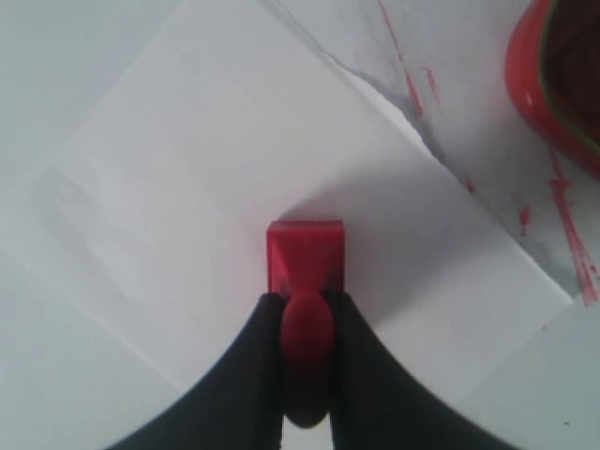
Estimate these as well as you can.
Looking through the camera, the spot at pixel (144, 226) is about 12.6 cm away.
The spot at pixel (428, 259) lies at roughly 12.7 cm from the camera.
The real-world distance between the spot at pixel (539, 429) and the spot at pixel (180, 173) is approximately 12.7 cm.
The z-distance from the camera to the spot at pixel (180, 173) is 12.3 cm.
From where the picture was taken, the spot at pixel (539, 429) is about 13.6 cm away.
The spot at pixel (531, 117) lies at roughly 11.2 cm from the camera.
